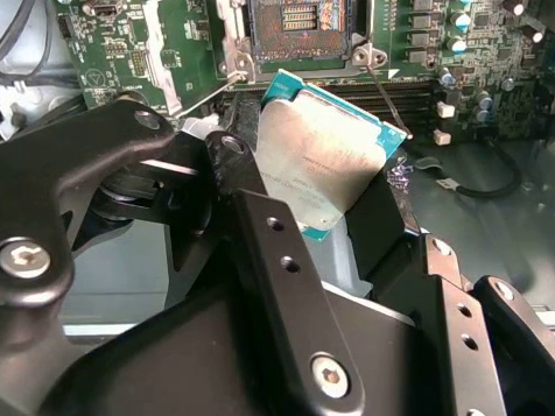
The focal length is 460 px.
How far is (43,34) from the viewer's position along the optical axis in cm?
28.6

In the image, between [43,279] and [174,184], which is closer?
[43,279]

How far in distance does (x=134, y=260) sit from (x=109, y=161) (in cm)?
16.8

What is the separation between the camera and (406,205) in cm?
13.2

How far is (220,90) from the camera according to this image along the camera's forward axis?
11.46 inches

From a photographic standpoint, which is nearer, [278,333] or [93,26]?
[278,333]

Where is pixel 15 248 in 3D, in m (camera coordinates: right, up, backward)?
(-0.036, -0.006, -0.064)

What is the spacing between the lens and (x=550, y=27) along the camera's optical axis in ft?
0.80

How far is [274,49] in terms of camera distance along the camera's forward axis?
0.888ft

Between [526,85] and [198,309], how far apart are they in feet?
0.94

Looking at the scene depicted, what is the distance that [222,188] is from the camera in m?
0.10

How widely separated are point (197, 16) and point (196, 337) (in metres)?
0.24

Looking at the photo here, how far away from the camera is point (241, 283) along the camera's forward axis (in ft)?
0.27

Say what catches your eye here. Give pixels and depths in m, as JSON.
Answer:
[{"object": "cpu cover", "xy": [190, 35], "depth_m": 0.270}, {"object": "thin locking lever", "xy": [391, 101], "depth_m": 0.286}]

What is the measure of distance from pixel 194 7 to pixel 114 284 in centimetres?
16.0

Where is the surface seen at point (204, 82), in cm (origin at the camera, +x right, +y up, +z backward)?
(-4.6, 8.0, -28.9)

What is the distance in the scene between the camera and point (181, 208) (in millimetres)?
115

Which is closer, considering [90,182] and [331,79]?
[90,182]
